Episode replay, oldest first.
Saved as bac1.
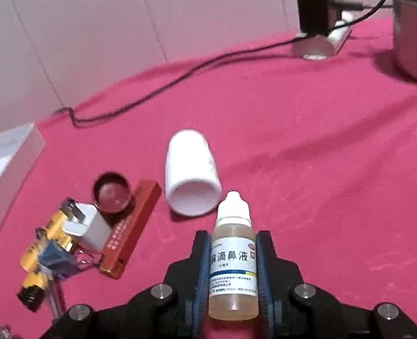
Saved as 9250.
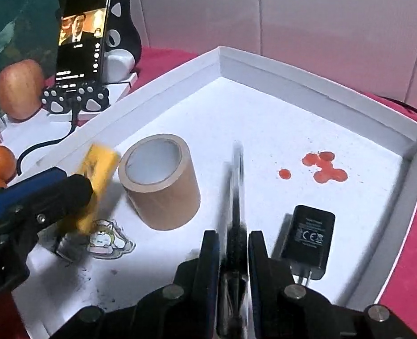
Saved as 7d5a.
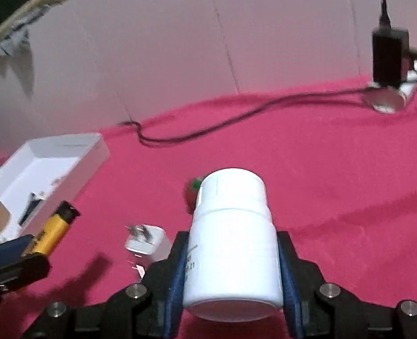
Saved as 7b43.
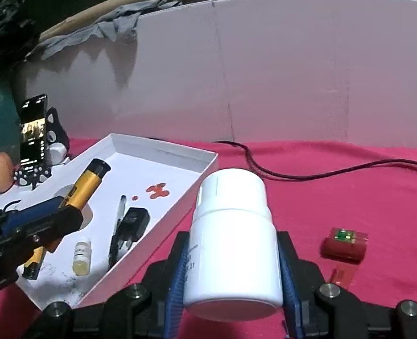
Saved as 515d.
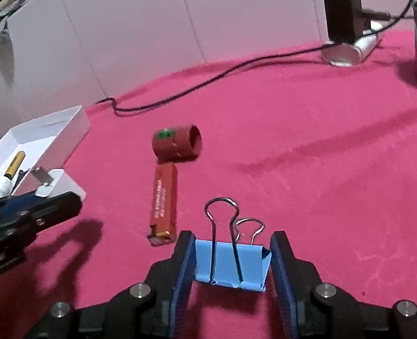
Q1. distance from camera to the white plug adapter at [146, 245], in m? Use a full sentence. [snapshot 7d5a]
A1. The estimated depth of the white plug adapter at [146, 245] from the camera is 0.201 metres.

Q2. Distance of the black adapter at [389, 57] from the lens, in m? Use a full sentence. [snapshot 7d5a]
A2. The black adapter at [389, 57] sits 0.237 metres from the camera.

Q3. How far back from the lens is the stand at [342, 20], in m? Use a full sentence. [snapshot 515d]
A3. The camera is separated from the stand at [342, 20] by 0.265 metres.

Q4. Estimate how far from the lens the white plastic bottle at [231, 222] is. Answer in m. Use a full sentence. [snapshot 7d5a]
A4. The distance from the camera to the white plastic bottle at [231, 222] is 0.098 metres.

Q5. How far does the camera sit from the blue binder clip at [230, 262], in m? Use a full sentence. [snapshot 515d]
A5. The scene depth at the blue binder clip at [230, 262] is 0.111 metres.

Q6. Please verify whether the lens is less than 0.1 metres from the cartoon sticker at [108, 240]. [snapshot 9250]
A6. No

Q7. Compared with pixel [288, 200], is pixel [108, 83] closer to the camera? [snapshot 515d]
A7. No

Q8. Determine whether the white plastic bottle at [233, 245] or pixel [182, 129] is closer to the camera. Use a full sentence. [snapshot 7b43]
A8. For the white plastic bottle at [233, 245] versus pixel [182, 129], closer to the camera is the white plastic bottle at [233, 245].

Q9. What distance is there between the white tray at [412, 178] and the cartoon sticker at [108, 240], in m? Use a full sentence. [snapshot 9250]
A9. Measured point to point, the white tray at [412, 178] and the cartoon sticker at [108, 240] are 0.235 metres apart.

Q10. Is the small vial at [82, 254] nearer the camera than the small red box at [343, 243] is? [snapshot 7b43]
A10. No

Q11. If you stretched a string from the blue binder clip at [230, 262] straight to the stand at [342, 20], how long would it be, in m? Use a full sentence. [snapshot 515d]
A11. The 3D distance between the blue binder clip at [230, 262] and the stand at [342, 20] comes to 0.307 metres.

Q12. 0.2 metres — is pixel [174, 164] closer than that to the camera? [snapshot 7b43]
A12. No

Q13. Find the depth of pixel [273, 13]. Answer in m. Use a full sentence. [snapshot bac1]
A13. The camera sees pixel [273, 13] at a depth of 0.359 metres.

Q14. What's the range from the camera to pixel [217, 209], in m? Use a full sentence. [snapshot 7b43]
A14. From the lens, pixel [217, 209] is about 0.104 metres away.

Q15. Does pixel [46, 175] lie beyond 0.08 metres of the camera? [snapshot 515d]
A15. Yes

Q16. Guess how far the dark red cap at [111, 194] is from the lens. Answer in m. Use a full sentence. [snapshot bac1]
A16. Looking through the camera, the dark red cap at [111, 194] is about 0.185 metres away.

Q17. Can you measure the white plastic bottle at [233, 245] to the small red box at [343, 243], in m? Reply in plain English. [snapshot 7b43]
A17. Straight-line distance, the white plastic bottle at [233, 245] to the small red box at [343, 243]: 0.193 metres.

